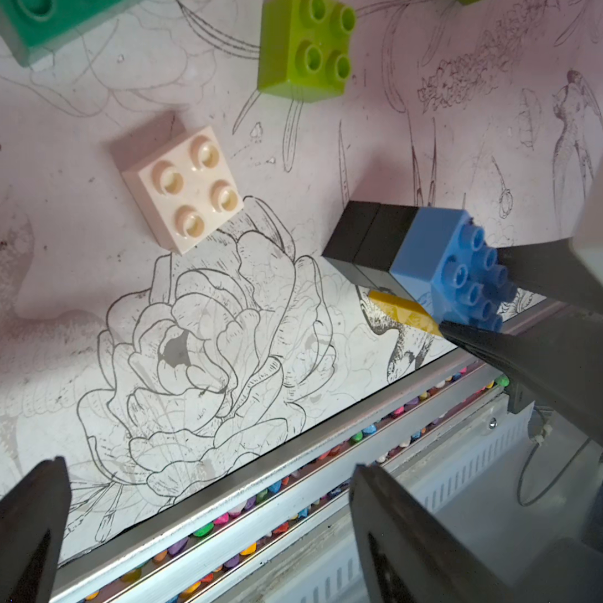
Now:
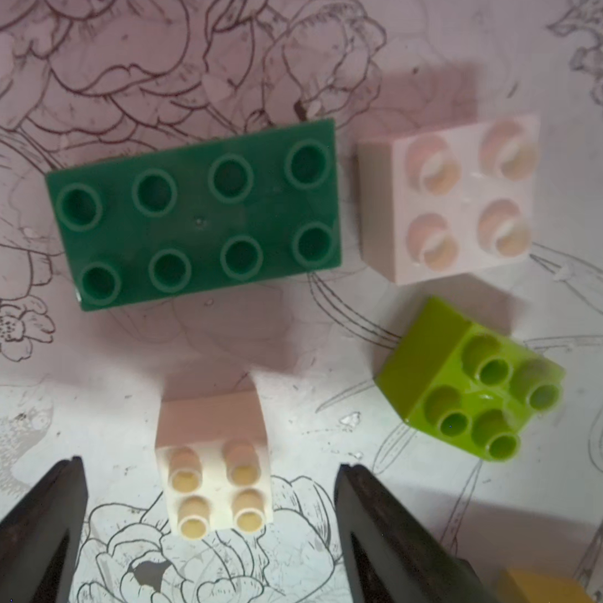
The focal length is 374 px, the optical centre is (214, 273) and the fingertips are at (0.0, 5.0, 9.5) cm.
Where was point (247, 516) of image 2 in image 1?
[226, 199]
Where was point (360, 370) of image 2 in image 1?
[246, 85]
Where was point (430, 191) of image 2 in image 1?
out of view
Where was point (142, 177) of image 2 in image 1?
out of view
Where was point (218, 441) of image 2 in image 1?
[184, 143]
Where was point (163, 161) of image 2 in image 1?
out of view
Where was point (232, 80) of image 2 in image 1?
out of view
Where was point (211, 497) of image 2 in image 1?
[195, 203]
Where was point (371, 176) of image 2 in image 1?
out of view
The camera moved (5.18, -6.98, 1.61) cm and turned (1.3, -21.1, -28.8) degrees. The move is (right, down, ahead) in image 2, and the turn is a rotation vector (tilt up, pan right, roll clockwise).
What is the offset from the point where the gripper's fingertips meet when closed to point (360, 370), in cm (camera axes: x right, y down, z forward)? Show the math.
Match in image 1: (246, 85)
Lens distortion: small, but non-square pixels can throw off triangulation
Depth ≈ 11.9 cm
Right of the camera ≈ 4.7 cm
Down from the camera ≈ 2.9 cm
From the fingertips = (right, down, depth) - fingertips = (4.7, 2.9, 11.9) - (0.0, 5.0, 9.5) = (4.7, -2.1, 2.4) cm
Would the fingertips close on that exact spot? no
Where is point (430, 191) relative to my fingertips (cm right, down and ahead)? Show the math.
Match in image 1: out of view, so can't triangulate
Depth ≈ 7.9 cm
Right of the camera = (x - centre x) × depth / focal length = (430 - 214) × 7.9 / 374 = 4.6 cm
Down from the camera = (y - centre y) × depth / focal length = (191 - 273) × 7.9 / 374 = -1.7 cm
From the fingertips = (right, down, depth) - fingertips = (4.6, -1.7, 7.9) - (0.0, 5.0, 9.5) = (4.6, -6.7, -1.6) cm
Would the fingertips close on that exact spot? no
